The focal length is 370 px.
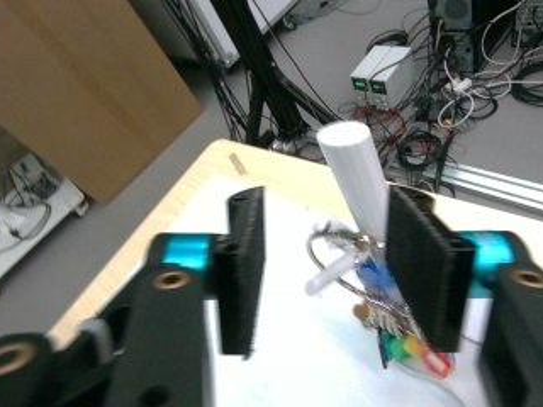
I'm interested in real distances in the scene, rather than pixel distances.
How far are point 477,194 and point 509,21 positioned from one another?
735 mm

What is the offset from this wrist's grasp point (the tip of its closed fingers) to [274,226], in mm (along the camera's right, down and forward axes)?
(-10, 23, 362)

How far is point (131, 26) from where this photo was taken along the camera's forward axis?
1.673m

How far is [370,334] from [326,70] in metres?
1.700

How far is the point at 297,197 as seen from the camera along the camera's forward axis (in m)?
0.501

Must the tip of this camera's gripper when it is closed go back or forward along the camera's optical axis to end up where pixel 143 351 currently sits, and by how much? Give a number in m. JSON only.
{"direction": "back", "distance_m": 0.059}

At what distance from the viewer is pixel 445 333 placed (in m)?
0.079

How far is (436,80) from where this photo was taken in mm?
1410

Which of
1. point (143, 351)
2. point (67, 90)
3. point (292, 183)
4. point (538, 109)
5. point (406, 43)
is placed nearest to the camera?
point (143, 351)

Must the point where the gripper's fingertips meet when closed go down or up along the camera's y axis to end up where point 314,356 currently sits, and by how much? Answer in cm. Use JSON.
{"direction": "down", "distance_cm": 14.2}

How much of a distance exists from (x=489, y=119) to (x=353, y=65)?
0.745 meters

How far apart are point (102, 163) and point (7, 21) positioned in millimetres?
651

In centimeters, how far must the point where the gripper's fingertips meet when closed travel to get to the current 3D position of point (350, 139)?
3.8

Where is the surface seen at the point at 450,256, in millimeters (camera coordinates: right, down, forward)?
(36, 11, 71)

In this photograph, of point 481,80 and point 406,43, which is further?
point 406,43

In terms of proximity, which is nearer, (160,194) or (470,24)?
(470,24)

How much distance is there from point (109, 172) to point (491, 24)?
1.739 m

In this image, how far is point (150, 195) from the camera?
1.784 m

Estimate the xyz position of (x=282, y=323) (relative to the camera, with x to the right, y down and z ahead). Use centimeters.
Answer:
(1.2, 12.6, 38.9)

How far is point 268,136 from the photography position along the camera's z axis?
1.635 meters

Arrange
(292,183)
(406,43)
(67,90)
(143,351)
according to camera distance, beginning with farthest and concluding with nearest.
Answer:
(406,43)
(67,90)
(292,183)
(143,351)

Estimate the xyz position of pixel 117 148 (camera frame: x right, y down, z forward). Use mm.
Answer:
(-744, -268, 1824)

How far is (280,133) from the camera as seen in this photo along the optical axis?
158.6 cm

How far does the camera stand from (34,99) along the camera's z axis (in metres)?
1.523

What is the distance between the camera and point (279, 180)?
0.541 metres

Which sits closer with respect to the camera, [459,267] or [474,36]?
[459,267]

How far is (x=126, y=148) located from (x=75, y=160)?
0.780 feet
